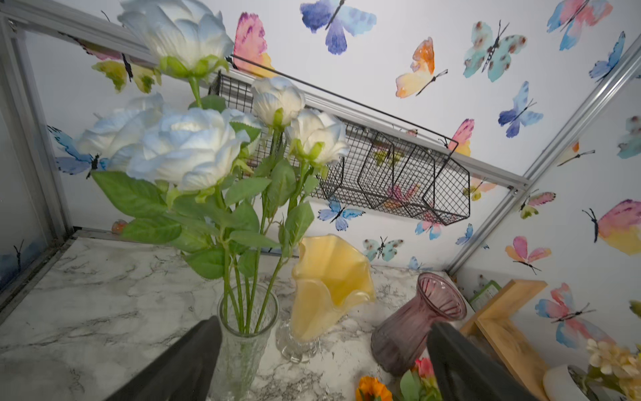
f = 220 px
### Relative to where the hand is now, is the long green rose stem located at (194, 85) left or right?
A: right
B: left
B: left

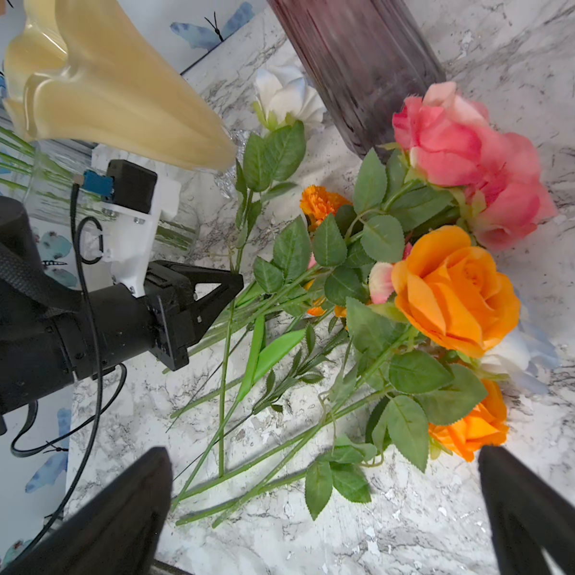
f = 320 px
### Relative to where the hand is now, is the orange bloom located at (482, 430) left or right?
A: left
B: right
B: right

